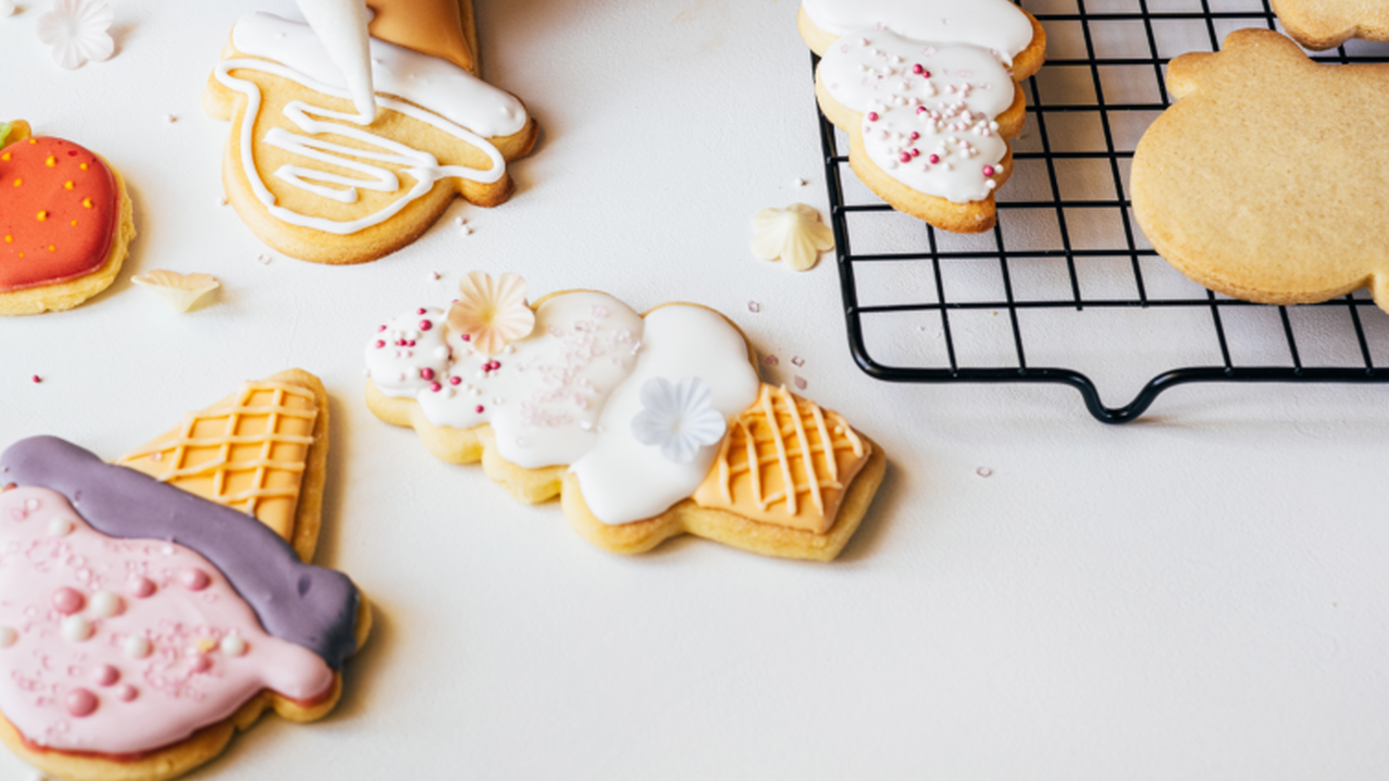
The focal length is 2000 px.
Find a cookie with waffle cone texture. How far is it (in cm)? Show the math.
Location: (625, 419)
Opposite edges: (368, 340), (873, 498)
Span in the image = sqrt((873 - 368)^2 + (498 - 340)^2) = 529 px
Real span ≈ 10.5 cm
Depth = focal length * real span / span in the image = 2000 * 10.5 / 529 = 39.7 cm
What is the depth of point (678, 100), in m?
0.449
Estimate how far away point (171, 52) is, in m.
0.456
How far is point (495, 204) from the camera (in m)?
0.433
